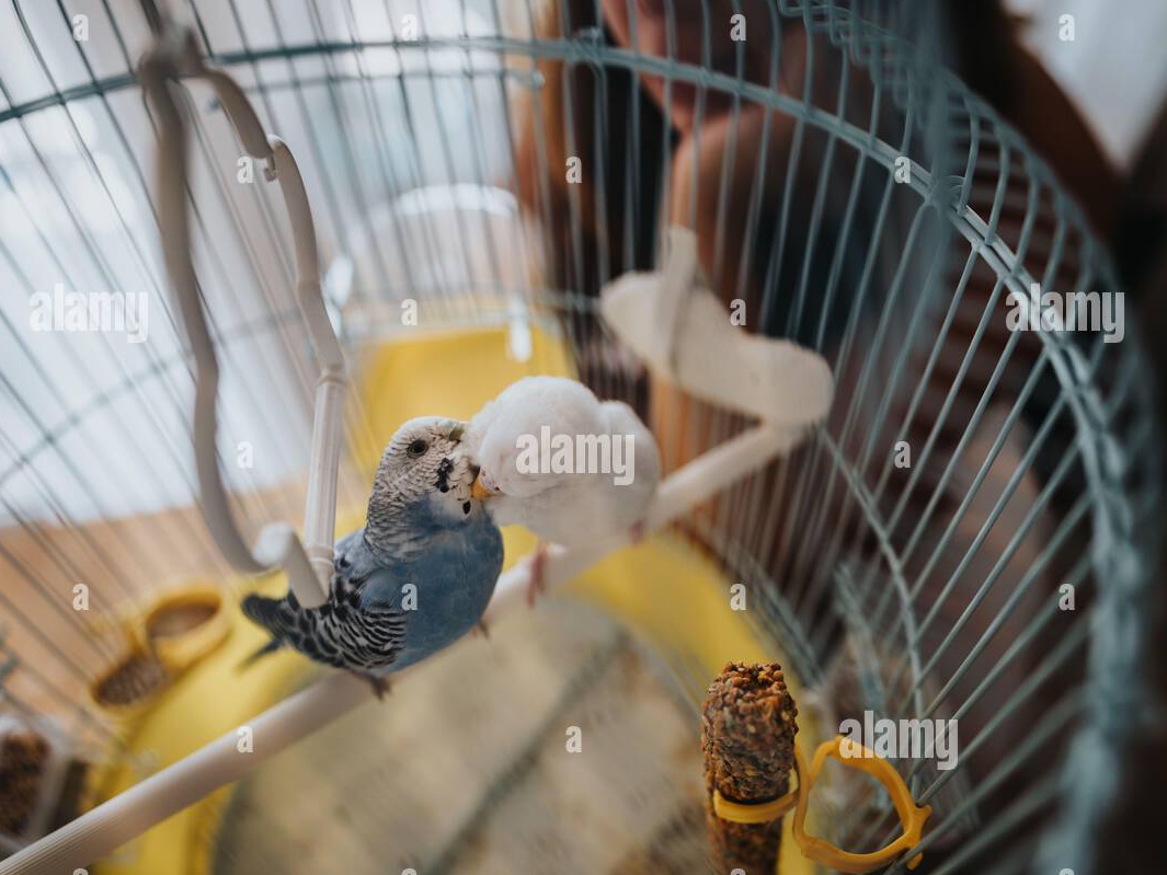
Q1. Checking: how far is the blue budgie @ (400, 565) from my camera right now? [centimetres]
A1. 33.5 cm

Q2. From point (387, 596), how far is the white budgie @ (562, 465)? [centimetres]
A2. 8.4 cm

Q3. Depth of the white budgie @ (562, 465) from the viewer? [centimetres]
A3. 31.8 cm

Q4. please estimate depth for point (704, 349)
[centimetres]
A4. 46.2 cm

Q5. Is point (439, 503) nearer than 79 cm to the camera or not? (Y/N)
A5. Y

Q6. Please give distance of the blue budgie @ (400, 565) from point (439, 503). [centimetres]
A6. 3.0 cm

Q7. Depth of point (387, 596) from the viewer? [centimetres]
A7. 33.6 cm

